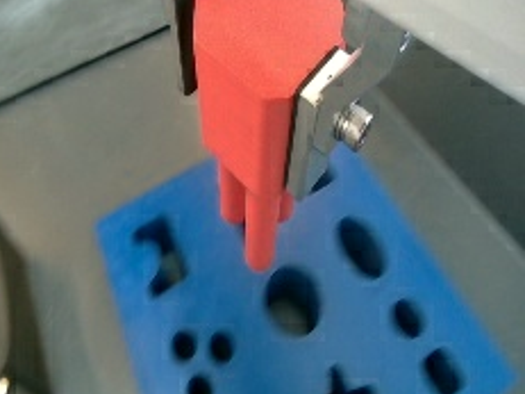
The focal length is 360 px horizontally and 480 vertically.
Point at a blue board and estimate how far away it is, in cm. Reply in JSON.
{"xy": [353, 360], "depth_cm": 24.2}
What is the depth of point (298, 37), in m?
0.12
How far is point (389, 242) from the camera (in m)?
0.28
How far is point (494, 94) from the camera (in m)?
0.31
